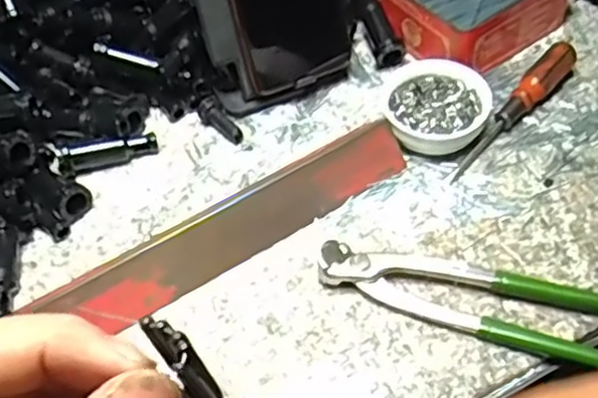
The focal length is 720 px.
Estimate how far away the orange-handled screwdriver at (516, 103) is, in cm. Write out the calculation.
Edges: (576, 52), (452, 175)
Actual size across the line of sight ≈ 12.1 cm
Apparent size = √((576 − 452)² + (175 − 52)²) = 175 px
Distance = focal length × actual size / apparent size = 720 × 12.1 / 175 = 49.8 cm
